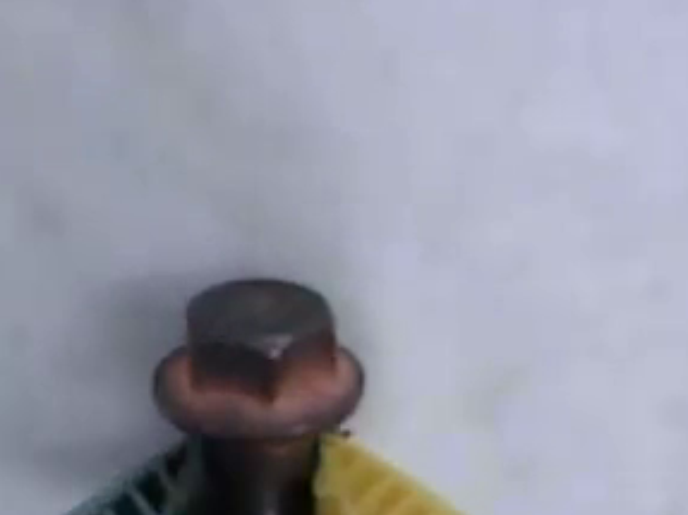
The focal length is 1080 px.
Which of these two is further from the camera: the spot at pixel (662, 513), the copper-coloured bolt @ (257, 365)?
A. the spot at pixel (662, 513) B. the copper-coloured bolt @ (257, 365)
A

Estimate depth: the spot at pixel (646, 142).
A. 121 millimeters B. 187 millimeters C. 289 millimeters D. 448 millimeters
A

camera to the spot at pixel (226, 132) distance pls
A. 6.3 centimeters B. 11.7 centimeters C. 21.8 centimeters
B

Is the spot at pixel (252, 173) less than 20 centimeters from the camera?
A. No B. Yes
B

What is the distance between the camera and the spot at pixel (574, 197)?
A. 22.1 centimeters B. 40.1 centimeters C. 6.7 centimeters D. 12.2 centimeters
D

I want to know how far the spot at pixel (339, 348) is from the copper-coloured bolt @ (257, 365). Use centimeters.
1.5 centimeters

